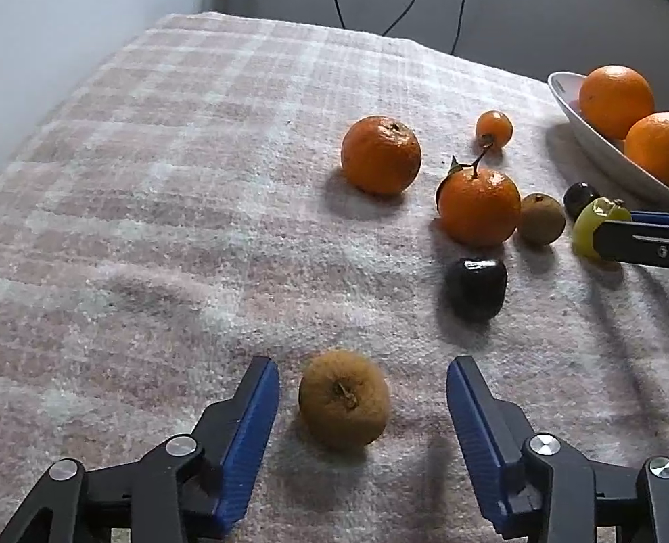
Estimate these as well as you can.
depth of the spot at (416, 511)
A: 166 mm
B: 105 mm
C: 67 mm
B
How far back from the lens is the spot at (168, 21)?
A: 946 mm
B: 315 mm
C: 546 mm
B
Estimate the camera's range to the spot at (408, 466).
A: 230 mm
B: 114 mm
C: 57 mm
B
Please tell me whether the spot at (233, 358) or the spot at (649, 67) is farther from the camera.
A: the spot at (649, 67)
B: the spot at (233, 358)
A
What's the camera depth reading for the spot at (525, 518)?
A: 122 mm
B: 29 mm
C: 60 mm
C
